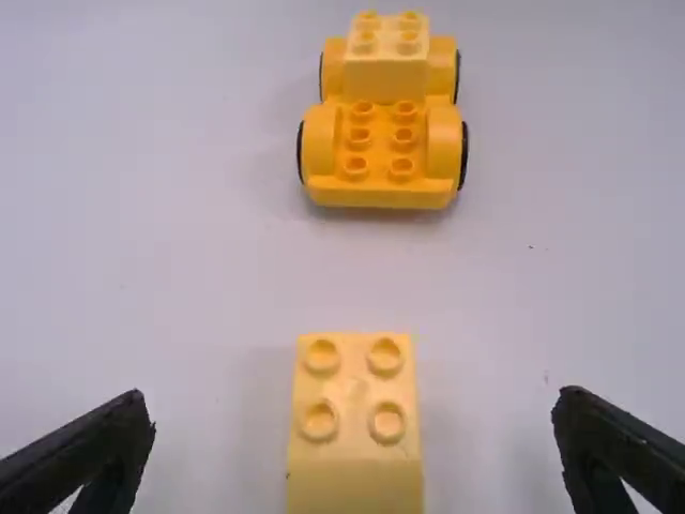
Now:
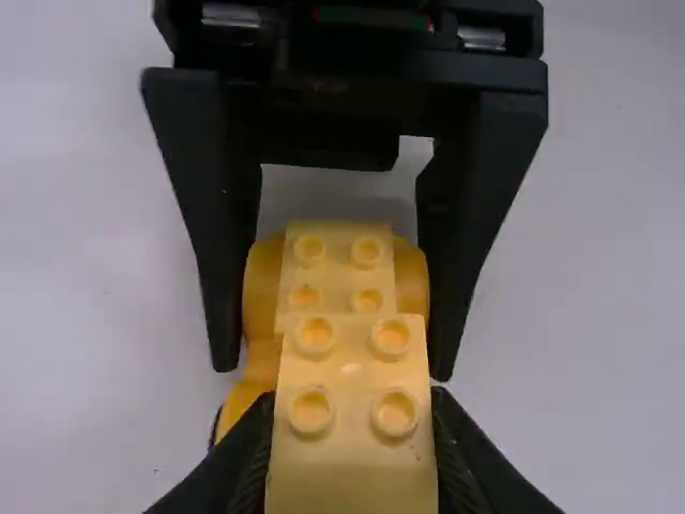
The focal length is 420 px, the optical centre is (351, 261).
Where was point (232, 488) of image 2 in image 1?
on the gripper
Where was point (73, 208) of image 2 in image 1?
[201, 60]
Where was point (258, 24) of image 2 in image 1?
out of view
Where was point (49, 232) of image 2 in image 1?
[186, 73]
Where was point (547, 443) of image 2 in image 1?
[561, 180]
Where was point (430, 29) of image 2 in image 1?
out of view
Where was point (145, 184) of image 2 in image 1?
[251, 45]
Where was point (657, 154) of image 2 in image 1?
out of view
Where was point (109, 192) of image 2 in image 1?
[226, 50]
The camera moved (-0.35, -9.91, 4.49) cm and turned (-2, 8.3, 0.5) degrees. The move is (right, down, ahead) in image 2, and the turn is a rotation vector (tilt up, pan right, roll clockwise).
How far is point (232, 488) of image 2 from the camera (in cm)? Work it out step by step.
Same point in image 1: it moves with the camera, so can't triangulate
Depth ≈ 5.8 cm
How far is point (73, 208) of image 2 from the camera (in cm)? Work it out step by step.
Same point in image 1: (201, 60)
Lens distortion: small
Without the rotation = (201, 60) rotated by (2, -8.3, -0.5) degrees = (122, 29)
Shift in y = 29 - 208 = -179 px
Pixels from centre = 29 - 261 = -232 px
Depth = (focal length * move down - pixels from centre * move ahead) / shift = (420 * (-9.91) - (-232) * 4.49) / (-179) = (-4162.2 - (-1041.68)) / (-179) = -3120.52 / (-179) = 17.4 cm
